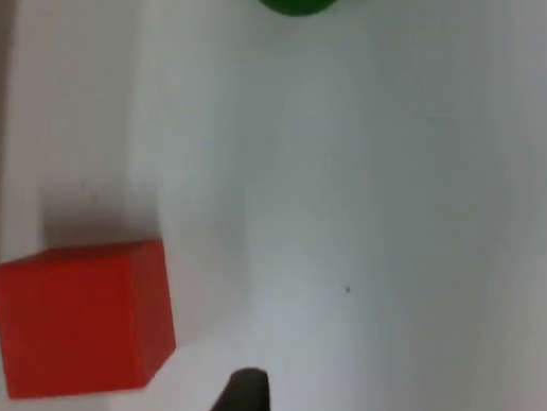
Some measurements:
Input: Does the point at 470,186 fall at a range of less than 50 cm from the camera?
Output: Yes.
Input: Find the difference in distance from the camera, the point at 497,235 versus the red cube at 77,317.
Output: 3.6 cm.
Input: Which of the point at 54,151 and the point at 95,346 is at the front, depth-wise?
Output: The point at 95,346.
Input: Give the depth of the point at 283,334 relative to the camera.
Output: 27.4 cm.
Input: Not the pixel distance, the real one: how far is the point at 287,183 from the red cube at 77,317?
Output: 9.9 cm.
